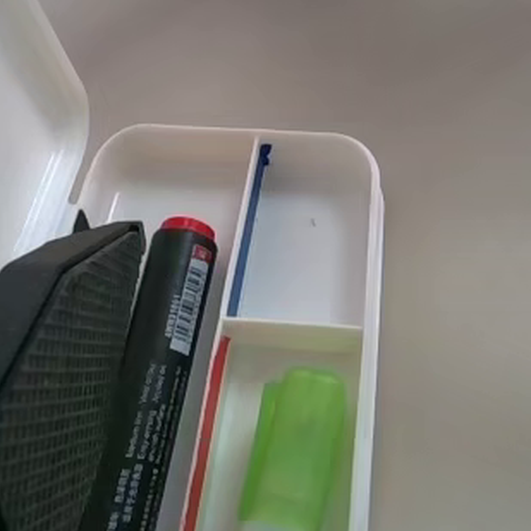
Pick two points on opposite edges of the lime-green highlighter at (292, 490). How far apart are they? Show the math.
Real span ≈ 1.9 cm
Edge pixels: (246, 480), (328, 498)
Span in pixels = √((328 − 246)² + (498 − 480)²) = 84 px
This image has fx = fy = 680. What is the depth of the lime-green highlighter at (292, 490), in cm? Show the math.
Distance from the camera = focal length × real span / span in pixels = 680 × 1.9 / 84 = 15.4 cm
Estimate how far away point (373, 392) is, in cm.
17.8
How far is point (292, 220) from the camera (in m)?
0.210
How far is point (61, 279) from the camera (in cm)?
7.3
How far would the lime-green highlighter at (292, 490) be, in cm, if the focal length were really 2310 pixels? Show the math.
Distance from the camera = focal length × real span / span in pixels = 2310 × 1.9 / 84 = 52.2 cm
